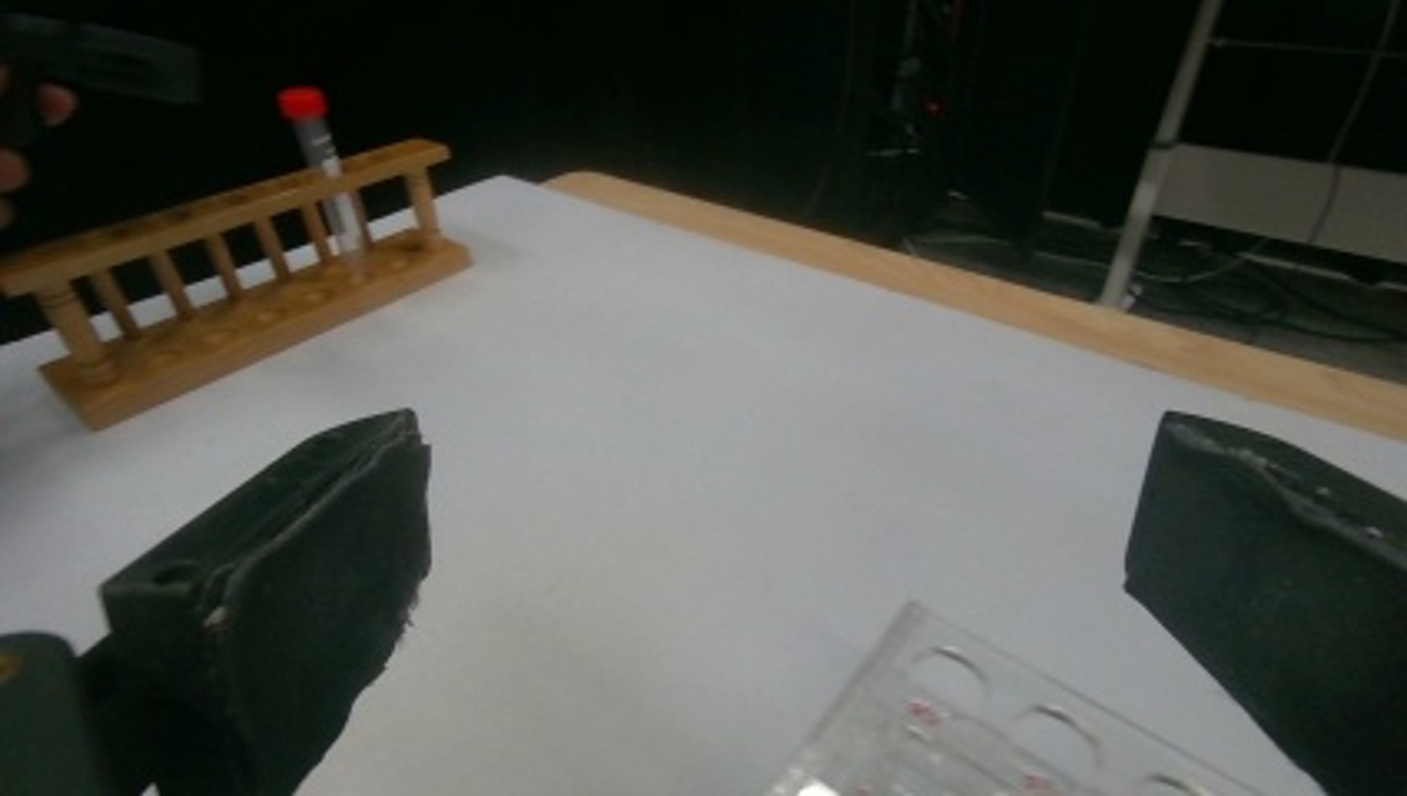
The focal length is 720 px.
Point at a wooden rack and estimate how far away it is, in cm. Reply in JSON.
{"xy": [121, 373], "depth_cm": 38.3}
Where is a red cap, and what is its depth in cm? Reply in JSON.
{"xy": [300, 101], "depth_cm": 39.4}
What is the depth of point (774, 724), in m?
0.230
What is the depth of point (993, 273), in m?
1.833
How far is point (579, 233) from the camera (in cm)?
55.7
